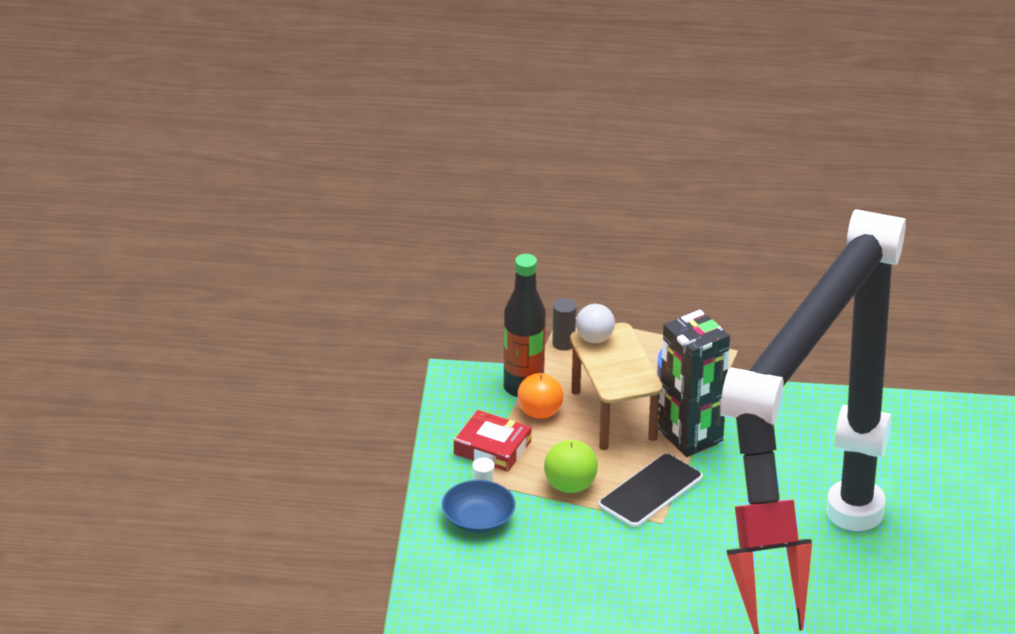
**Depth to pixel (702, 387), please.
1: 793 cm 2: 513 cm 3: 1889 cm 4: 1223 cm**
2

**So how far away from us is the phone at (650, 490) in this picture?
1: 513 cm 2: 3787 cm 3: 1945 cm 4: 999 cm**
1

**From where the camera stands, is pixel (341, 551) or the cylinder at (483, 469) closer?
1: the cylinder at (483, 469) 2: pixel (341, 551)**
1

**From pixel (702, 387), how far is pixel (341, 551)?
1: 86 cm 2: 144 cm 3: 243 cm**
2

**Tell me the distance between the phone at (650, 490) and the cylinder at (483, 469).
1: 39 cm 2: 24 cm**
2

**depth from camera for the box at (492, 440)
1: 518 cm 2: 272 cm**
1

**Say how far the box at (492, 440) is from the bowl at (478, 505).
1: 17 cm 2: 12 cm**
2

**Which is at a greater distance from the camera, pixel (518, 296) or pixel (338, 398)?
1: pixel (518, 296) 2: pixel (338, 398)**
2

